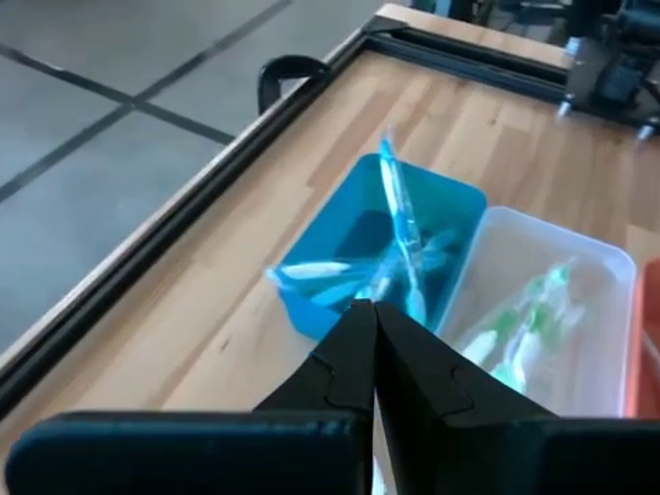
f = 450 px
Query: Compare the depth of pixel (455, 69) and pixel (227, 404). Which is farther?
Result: Pixel (455, 69)
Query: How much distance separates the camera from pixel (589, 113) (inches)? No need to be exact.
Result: 24 in
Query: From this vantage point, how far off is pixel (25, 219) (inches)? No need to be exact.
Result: 61 in
